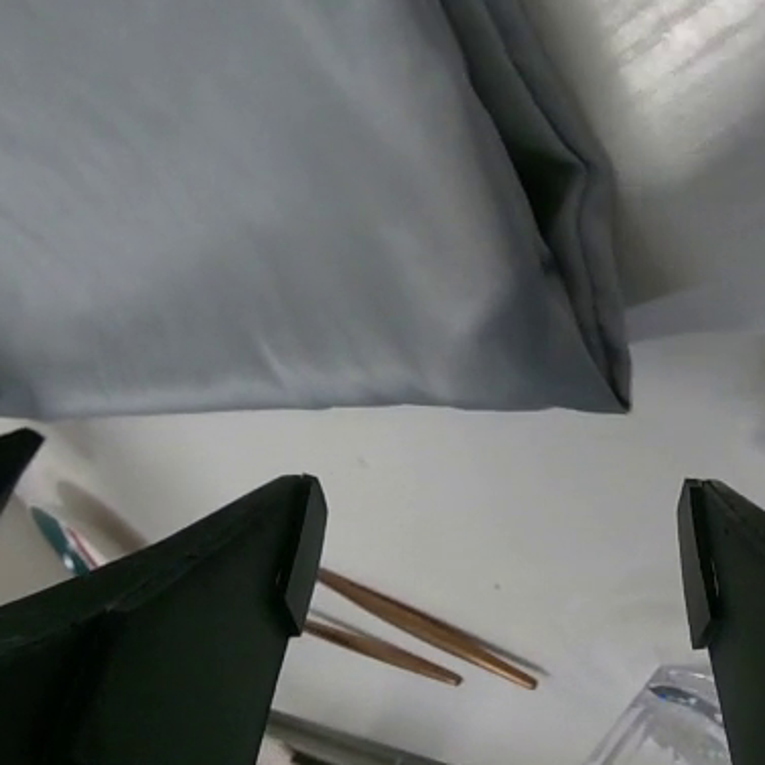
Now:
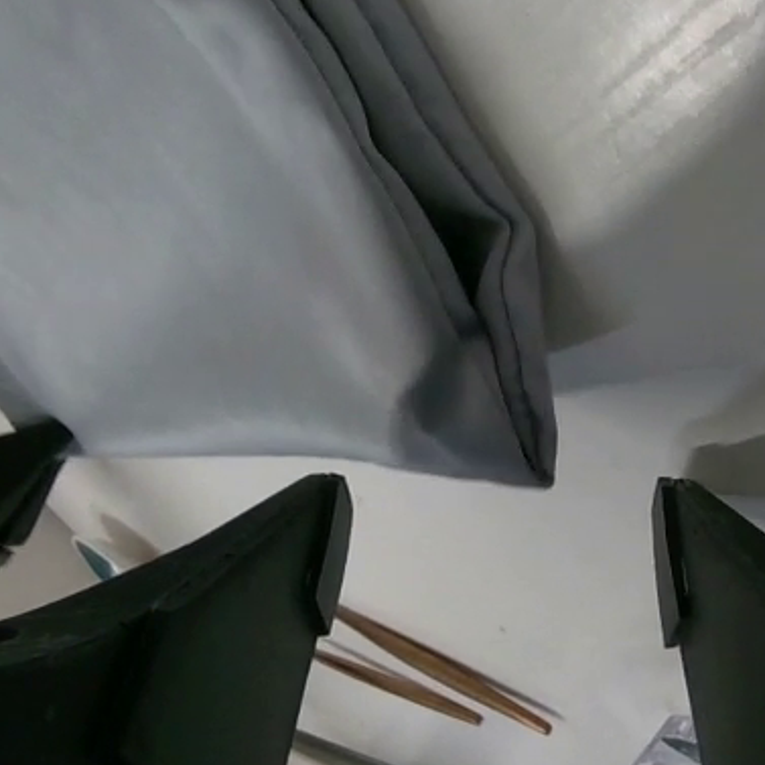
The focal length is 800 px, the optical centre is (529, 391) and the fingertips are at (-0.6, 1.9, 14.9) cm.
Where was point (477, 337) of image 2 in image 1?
[554, 274]
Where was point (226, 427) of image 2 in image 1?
[260, 375]
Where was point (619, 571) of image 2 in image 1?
[637, 525]
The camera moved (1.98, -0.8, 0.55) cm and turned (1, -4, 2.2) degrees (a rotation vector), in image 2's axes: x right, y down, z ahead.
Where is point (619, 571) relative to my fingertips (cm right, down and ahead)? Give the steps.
In image 1: (637, 525)
Lens distortion: small
With the camera's turn undone = (637, 525) rotated by (-1, 4, -2.2) degrees = (700, 536)
Disparity in x = 700 - 619 = 81 px
Pixels from centre = 700 - 529 = 171 px
Depth = (focal length * move right - pixels from centre * move ahead) / disparity = (800 * 1.98 - 171 * 0.55) / 81 = (1584 - 94.05) / 81 = 1489.95 / 81 = 18.4 cm
Right of the camera = (x - centre x) * depth / focal length = (619 - 529) * 18.4 / 800 = 2.1 cm
Down from the camera = (y - centre y) * depth / focal length = (571 - 391) * 18.4 / 800 = 4.1 cm
Offset = (right, down, depth) - fingertips = (2.1, 4.1, 18.4) - (-0.6, 1.9, 14.9) = (2.7, 2.2, 3.5) cm
Between the fingers? no
